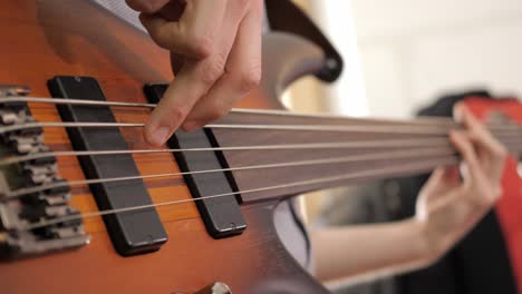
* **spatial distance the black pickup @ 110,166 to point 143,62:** 4 inches
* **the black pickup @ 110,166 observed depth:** 27 inches
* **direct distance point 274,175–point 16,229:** 9 inches
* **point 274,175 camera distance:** 32 inches
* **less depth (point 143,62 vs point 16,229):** Point 16,229
